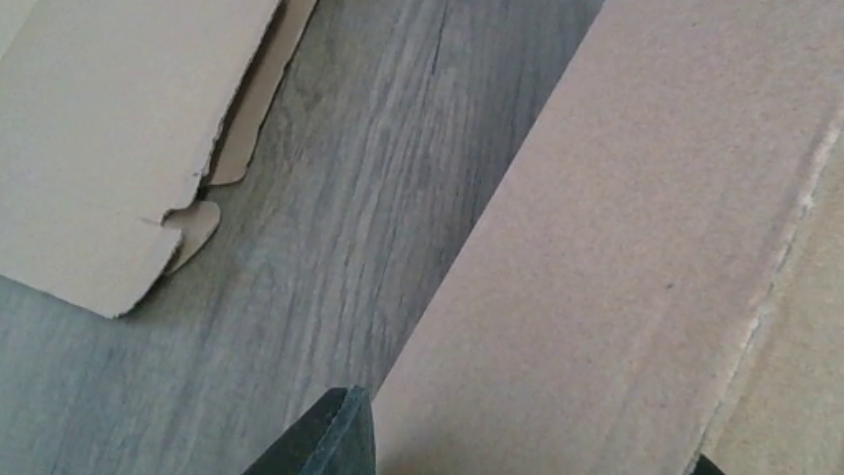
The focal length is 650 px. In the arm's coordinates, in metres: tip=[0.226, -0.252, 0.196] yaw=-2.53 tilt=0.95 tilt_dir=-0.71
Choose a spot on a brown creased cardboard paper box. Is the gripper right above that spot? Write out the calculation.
Brown creased cardboard paper box: at (643, 244)
Spot straight below the gripper: (480, 427)
Gap right in the image ~ 0.028 m
Gap up in the image ~ 0.018 m
Image right, in the arm's axes = (cos(yaw), sin(yaw)) = (cos(-2.53), sin(-2.53)) = (-0.819, -0.574)
Image up, in the arm's axes = (-sin(yaw), cos(yaw)) = (0.574, -0.819)
Move = gap right * image right + gap up * image up = 0.028 * (-0.819, -0.574) + 0.018 * (0.574, -0.819) = (-0.013, -0.031) m
New position = tip + move = (0.226, -0.252) + (-0.013, -0.031) = (0.213, -0.283) m
Distance to move = sqrt((-0.013)**2 + (-0.031)**2) = 0.034 m
Lined up (within 0.02 m)? 0.034 >= 0.02, so no
